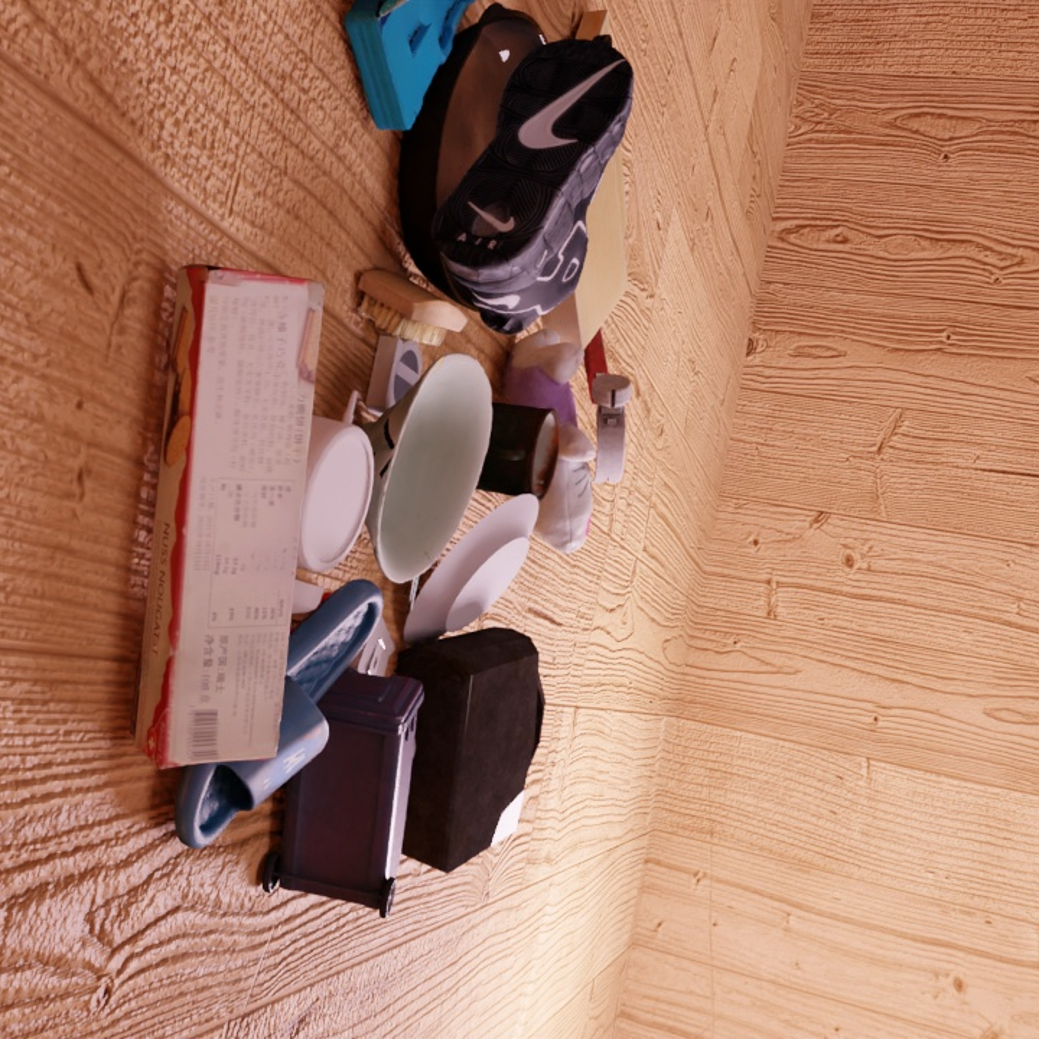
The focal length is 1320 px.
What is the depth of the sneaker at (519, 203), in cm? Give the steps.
Opposite edges: (615, 48), (474, 310)
Real size across the view ≈ 22.9 cm
Size in pixels = √((615 - 474)² + (310 - 48)²) = 298 px
Distance = focal length · real size / size in pixels = 1320 · 22.9 / 298 = 101.4 cm
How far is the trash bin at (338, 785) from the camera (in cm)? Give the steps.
Opposite edges: (375, 676), (324, 896)
Real size across the view ≈ 16.6 cm
Size in pixels = √((375 - 324)² + (896 - 676)²) = 226 px
Distance = focal length · real size / size in pixels = 1320 · 16.6 / 226 = 97.0 cm
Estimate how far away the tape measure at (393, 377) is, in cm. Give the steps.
Opposite edges: (399, 337), (383, 412)
Real size across the view ≈ 5.9 cm
Size in pixels = √((399 - 383)² + (412 - 337)²) = 77 px
Distance = focal length · real size / size in pixels = 1320 · 5.9 / 77 = 101.1 cm
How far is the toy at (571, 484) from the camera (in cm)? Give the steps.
Opposite edges: (534, 332), (568, 553)
Real size across the view ≈ 22.0 cm
Size in pixels = √((568 - 534)² + (553 - 332)²) = 224 px
Distance = focal length · real size / size in pixels = 1320 · 22.0 / 224 = 129.6 cm
